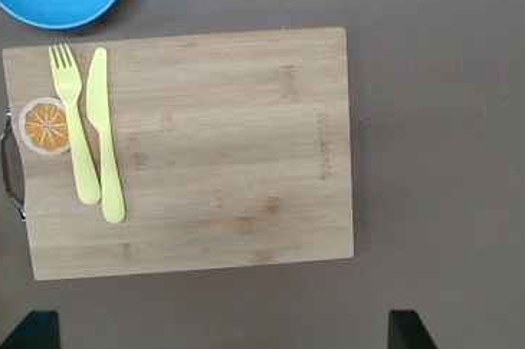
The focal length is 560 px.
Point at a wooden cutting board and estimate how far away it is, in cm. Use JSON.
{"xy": [232, 121], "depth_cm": 54.4}
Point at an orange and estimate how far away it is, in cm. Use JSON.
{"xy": [43, 127], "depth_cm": 53.6}
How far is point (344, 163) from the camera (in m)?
0.556
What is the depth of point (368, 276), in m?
0.593
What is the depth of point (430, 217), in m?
0.586
